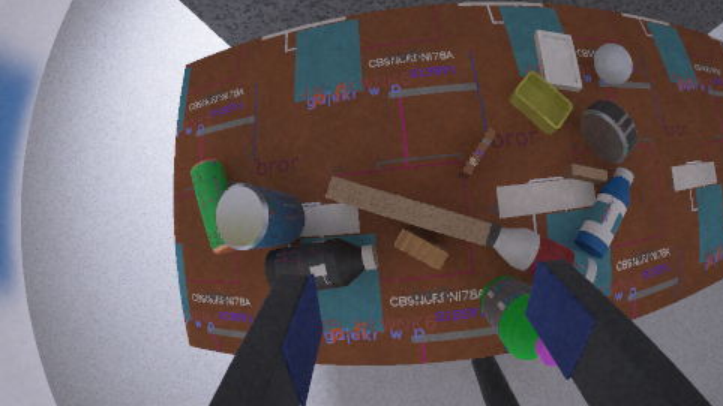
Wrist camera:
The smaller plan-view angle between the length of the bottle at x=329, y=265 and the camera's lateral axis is 11 deg.
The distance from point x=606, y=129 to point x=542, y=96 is 0.109 m.
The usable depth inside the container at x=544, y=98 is 0.025 m.
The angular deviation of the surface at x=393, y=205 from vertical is 90 deg.
